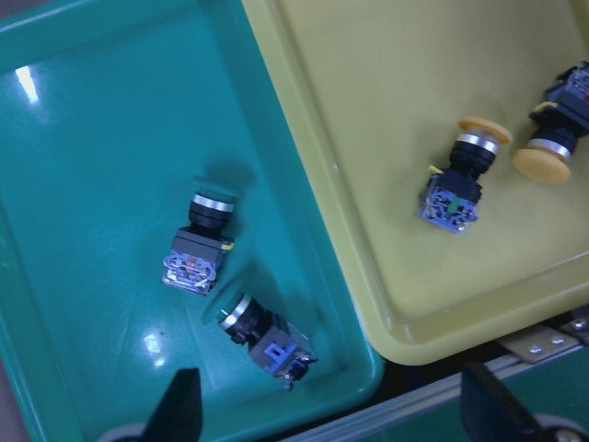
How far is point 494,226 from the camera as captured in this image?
32.1 centimetres

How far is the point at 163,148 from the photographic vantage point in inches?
12.39

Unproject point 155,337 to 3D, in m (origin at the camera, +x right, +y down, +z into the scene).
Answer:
(-0.105, 0.087, 0.320)

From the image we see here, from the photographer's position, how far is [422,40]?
1.030ft

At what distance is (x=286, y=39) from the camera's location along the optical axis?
11.68 inches

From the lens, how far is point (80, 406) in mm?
320

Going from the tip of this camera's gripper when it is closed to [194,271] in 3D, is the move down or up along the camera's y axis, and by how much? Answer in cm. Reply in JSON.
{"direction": "up", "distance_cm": 2.4}

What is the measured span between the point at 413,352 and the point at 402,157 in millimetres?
138

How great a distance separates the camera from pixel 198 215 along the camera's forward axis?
29.1 centimetres

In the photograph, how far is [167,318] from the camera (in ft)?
1.048

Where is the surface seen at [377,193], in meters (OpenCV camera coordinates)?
(0.060, -0.020, 0.317)

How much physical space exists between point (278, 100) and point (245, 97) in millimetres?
27

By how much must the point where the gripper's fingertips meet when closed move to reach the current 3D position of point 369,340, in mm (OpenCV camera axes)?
(38, 23, 131)

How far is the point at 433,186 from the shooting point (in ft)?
0.974

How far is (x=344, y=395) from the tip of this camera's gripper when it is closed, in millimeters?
156

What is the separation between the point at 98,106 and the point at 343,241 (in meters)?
0.204

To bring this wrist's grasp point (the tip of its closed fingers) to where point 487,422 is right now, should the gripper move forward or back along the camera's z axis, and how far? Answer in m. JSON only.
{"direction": "back", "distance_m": 0.036}

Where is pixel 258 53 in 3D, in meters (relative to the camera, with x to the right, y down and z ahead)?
(-0.027, -0.116, 0.298)

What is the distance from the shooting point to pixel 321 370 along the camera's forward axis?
0.322m

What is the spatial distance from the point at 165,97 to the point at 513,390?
0.992 feet

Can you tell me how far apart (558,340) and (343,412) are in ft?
0.481

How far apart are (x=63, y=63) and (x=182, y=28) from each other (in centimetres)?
9.1
